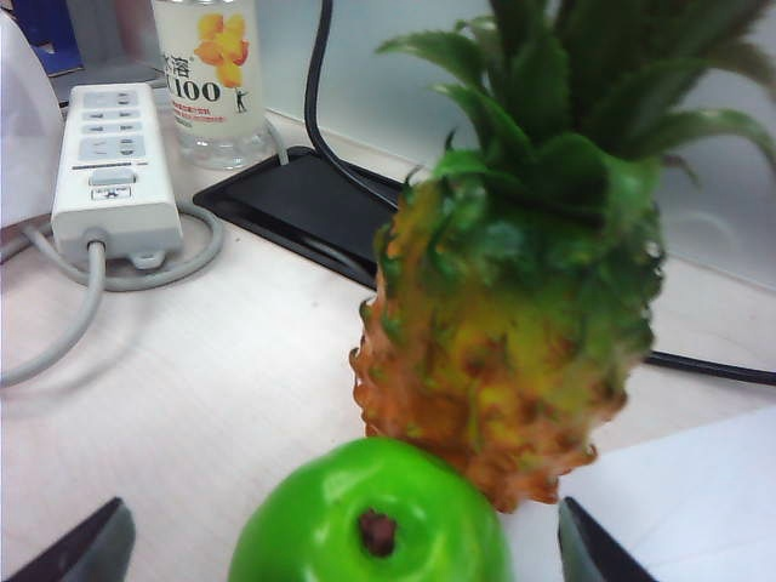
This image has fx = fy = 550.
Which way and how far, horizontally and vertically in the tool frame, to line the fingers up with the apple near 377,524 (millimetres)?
4mm right, 34mm down.
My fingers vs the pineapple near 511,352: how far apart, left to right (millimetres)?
39mm right.
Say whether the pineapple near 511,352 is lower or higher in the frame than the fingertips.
Higher.
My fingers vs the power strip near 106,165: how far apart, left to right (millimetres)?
152mm left.
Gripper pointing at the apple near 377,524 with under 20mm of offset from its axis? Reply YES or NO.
NO.
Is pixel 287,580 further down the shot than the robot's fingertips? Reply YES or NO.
YES.
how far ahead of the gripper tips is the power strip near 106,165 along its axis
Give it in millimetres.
226mm.
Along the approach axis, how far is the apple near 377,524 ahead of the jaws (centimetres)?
2.0cm.
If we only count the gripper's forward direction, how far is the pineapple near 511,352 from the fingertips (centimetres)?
5.5cm.
